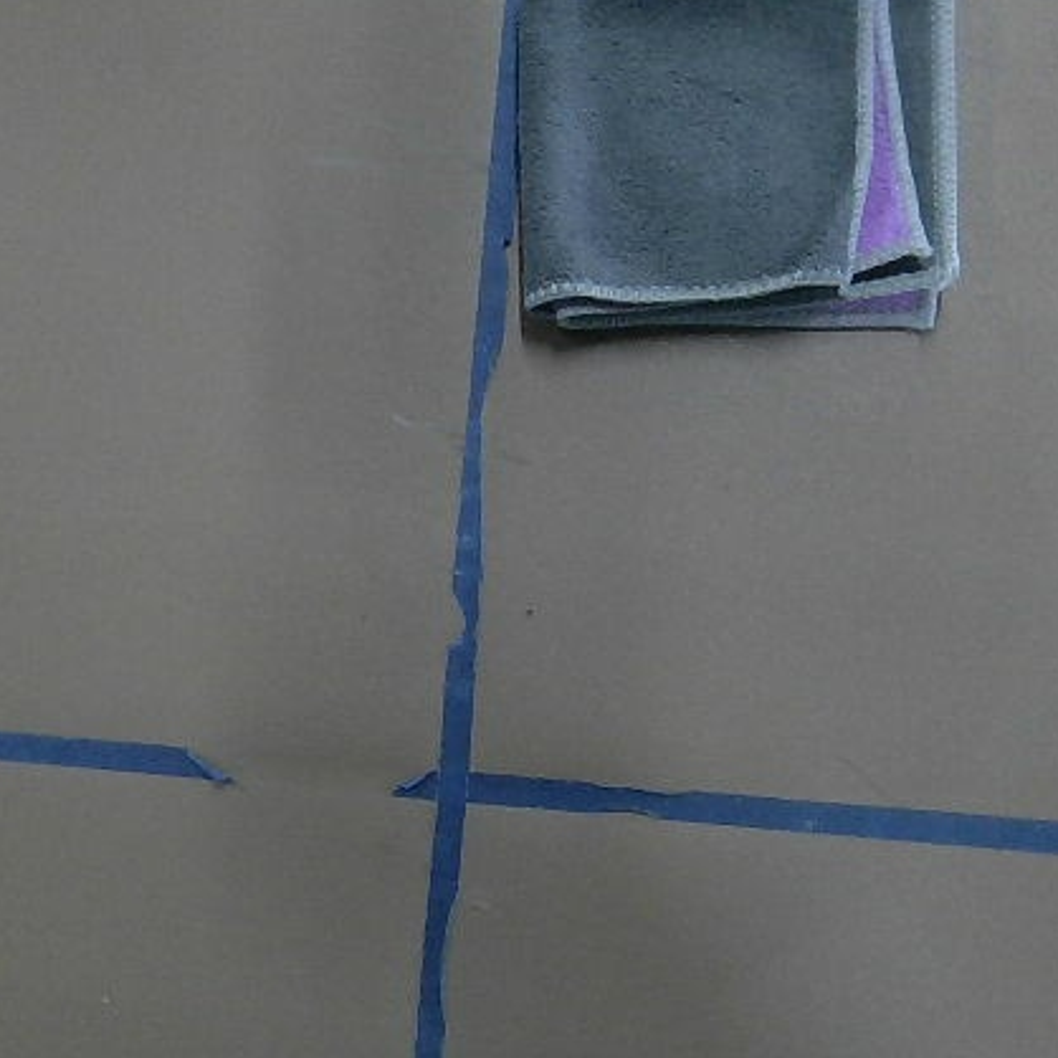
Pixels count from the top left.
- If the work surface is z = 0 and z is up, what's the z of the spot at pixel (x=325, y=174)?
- The spot at pixel (x=325, y=174) is 0.0 cm above the work surface.
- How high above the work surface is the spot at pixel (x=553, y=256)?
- Measured up from the work surface, the spot at pixel (x=553, y=256) is at 2.2 cm.
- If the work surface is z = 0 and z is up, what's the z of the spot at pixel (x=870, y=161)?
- Measured up from the work surface, the spot at pixel (x=870, y=161) is at 1.9 cm.
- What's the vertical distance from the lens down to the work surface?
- The camera is 37.6 cm above the work surface.
